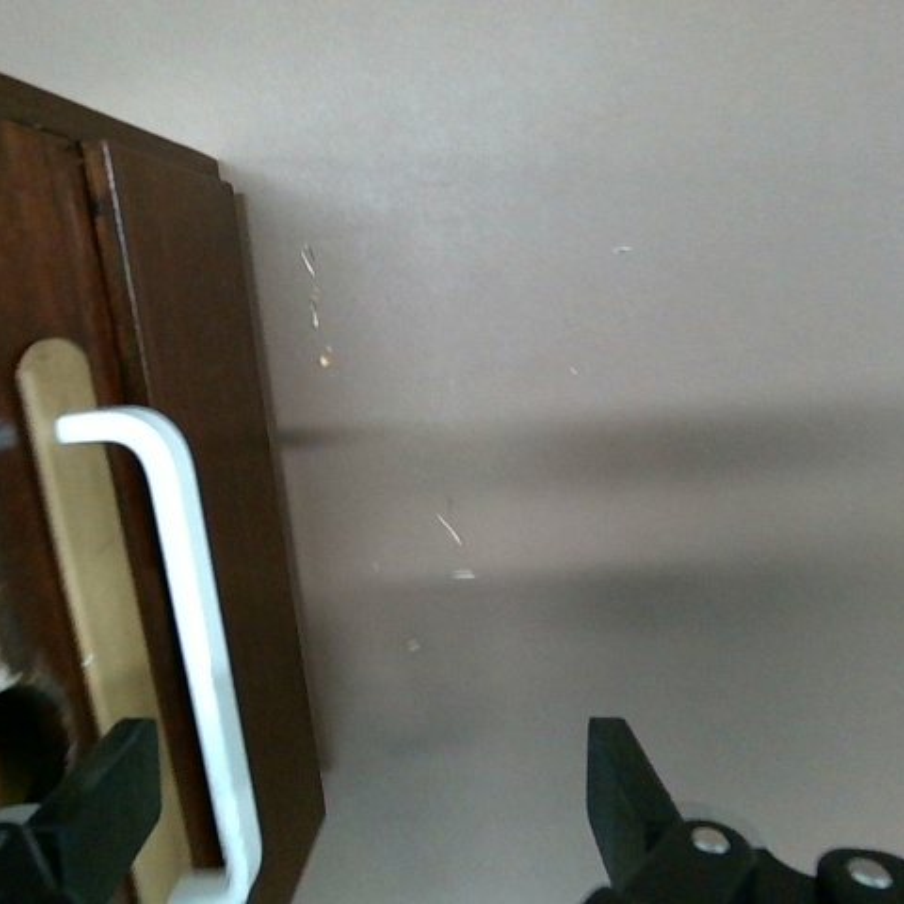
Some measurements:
0.073 m forward along the gripper axis — would that still leave it short of the smooth white handle at (189, 622)?
Options: No | Yes
=> No
Which side of the fingers is the smooth white handle at (189, 622) on, and how far over?
Options: right by 0.056 m | left by 0.056 m
=> left by 0.056 m
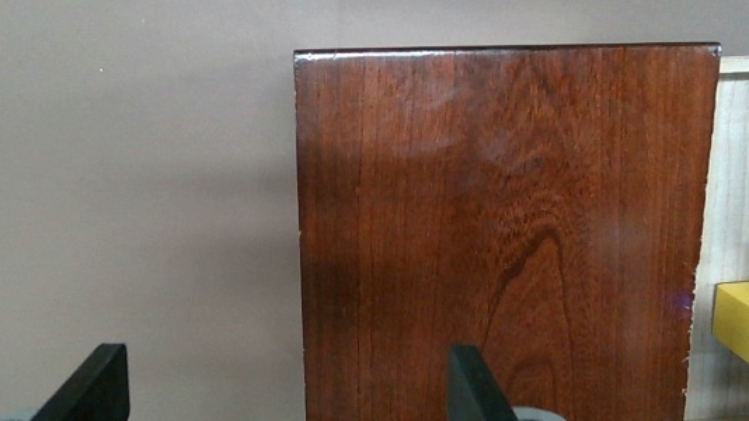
0.1 m forward along the gripper axis — would that still leave it short of the block?
Options: No | Yes
=> Yes
Which side of the fingers is the block on, and how far over?
Options: right by 0.335 m | left by 0.335 m
=> right by 0.335 m
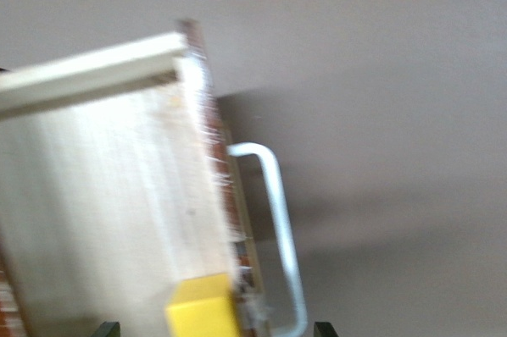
0.2 m forward along the gripper axis — would that still leave it short of the open drawer at (109, 211)?
Options: No | Yes
=> No
Which side of the fingers is the open drawer at (109, 211) on, and how far over?
Options: left by 0.101 m | right by 0.101 m
=> left by 0.101 m
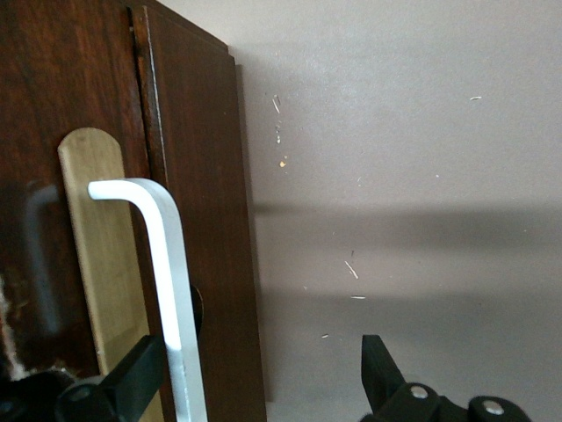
Which side of the fingers is the handle at (171, 291) on, and how far over?
Options: left by 0.034 m | right by 0.034 m
=> left by 0.034 m
